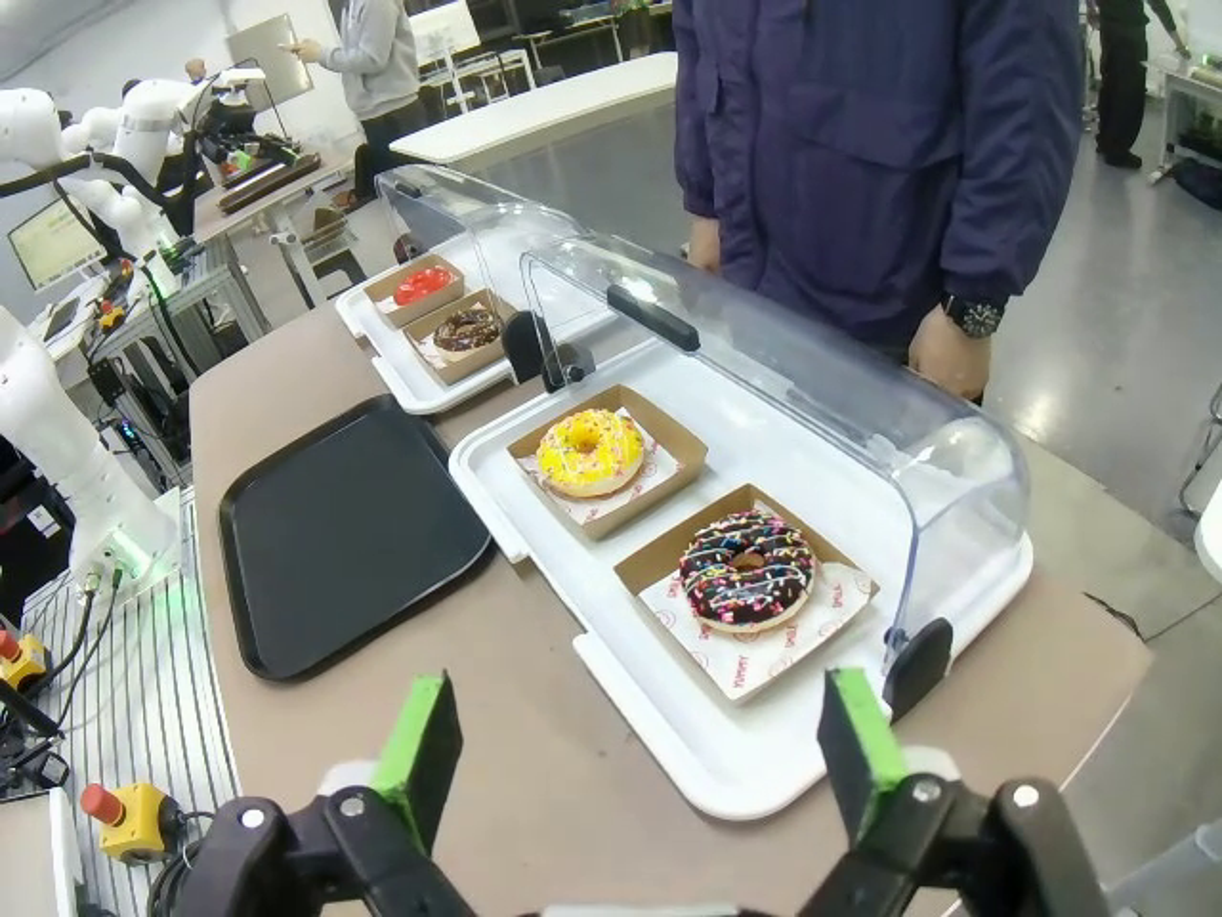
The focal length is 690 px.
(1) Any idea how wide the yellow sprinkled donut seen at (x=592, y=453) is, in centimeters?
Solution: 9.2cm.
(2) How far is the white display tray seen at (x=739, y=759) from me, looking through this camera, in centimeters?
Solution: 39.3cm.
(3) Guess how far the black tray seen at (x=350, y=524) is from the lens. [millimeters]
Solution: 649mm.
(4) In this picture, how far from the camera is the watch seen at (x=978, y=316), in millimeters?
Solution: 603mm.
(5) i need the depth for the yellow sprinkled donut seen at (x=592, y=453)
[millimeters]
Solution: 589mm.
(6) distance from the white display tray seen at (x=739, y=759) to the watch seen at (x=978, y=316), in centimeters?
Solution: 48.3cm.
